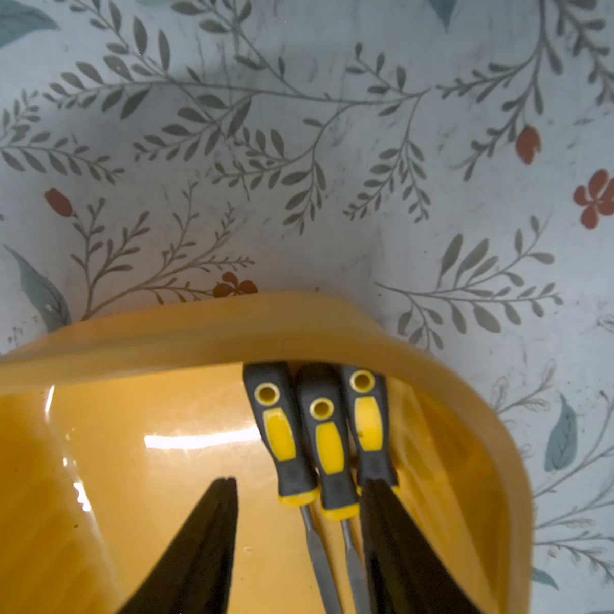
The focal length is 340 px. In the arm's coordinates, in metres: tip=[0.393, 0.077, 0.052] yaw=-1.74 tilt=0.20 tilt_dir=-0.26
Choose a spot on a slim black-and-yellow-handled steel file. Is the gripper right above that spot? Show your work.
Slim black-and-yellow-handled steel file: at (364, 385)
Going straight down, the gripper lands at: (303, 432)
Gap right in the picture ≈ 0.020 m
Gap up in the picture ≈ 0.018 m
Picture right, in the arm's axes = (cos(yaw), sin(yaw)) = (cos(-1.74), sin(-1.74)) = (-0.168, -0.986)
Picture up, in the arm's axes = (-sin(yaw), cos(yaw)) = (0.986, -0.168)
Move = gap right * picture right + gap up * picture up = 0.020 * (-0.168, -0.986) + 0.018 * (0.986, -0.168) = (0.014, -0.023) m
Target = tip + move = (0.393, 0.077) + (0.014, -0.023) = (0.407, 0.054) m
Length of the move = sqrt(0.014^2 + (-0.023)^2) = 0.027 m
Lined up (within 0.02 m)? 0.027 >= 0.02, so no
